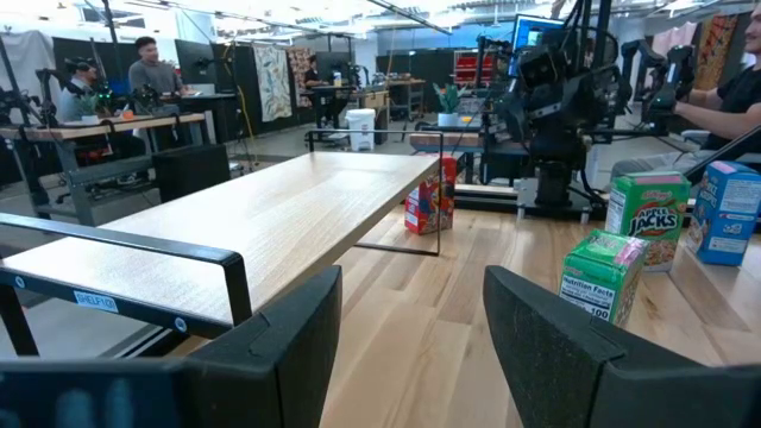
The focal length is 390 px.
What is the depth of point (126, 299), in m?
0.191
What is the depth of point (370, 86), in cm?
408.8
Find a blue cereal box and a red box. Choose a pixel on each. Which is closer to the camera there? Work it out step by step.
Blue cereal box: at (728, 202), depth: about 48.4 cm
Red box: at (421, 203), depth: about 62.9 cm
Depths: 48.4 < 62.9
Closer to the camera: blue cereal box
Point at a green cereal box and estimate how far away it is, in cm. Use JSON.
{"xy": [648, 194], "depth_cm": 46.7}
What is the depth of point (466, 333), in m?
0.394
